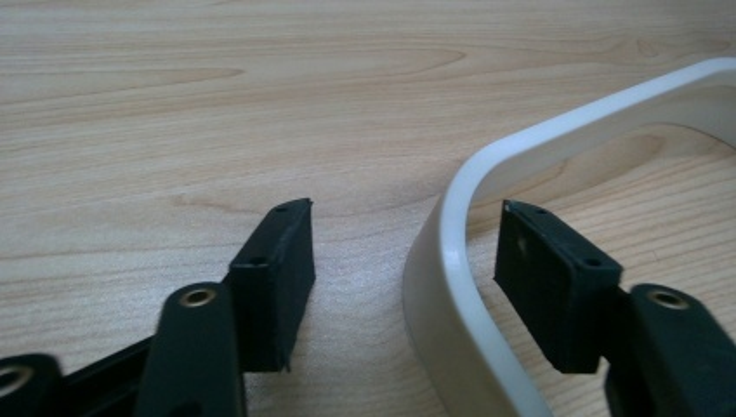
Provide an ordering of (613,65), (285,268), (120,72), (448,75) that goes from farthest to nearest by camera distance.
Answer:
(613,65) → (448,75) → (120,72) → (285,268)

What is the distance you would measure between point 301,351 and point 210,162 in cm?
6.8

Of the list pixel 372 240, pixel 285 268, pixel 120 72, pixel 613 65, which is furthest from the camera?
pixel 613 65

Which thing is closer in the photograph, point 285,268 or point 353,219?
point 285,268

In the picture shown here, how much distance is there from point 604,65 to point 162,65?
201 mm

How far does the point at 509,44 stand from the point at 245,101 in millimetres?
128

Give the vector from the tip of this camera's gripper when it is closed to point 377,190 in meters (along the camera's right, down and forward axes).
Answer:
(-0.007, -0.014, 0.013)

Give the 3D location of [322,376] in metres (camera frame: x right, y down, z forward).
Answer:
(-0.012, 0.042, 0.094)

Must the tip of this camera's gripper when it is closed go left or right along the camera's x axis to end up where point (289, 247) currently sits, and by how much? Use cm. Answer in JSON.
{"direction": "left", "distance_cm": 2.5}

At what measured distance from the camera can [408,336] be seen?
102 millimetres

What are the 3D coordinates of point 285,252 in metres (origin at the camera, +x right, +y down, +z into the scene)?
(-0.016, 0.008, 0.072)

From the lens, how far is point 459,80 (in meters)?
0.16

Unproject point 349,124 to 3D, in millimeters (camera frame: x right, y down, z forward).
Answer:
(-7, -32, 141)

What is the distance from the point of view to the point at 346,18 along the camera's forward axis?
176 millimetres

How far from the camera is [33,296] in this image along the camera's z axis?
95mm

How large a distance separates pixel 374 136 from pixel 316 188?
0.03m

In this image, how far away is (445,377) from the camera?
7.8 cm

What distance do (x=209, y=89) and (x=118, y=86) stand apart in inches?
1.23

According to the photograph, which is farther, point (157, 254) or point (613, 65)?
point (613, 65)

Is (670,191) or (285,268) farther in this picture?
(670,191)

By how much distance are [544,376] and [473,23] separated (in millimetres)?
163

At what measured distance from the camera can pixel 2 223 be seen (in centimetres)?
10.4

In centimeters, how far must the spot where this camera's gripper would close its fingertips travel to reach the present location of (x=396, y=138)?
4.3

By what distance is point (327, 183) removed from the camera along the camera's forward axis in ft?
0.41

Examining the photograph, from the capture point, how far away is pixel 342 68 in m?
0.16

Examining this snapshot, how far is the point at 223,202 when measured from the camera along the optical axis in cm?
11.6

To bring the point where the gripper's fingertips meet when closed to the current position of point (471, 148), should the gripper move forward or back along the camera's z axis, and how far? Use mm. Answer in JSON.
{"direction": "forward", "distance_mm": 29}
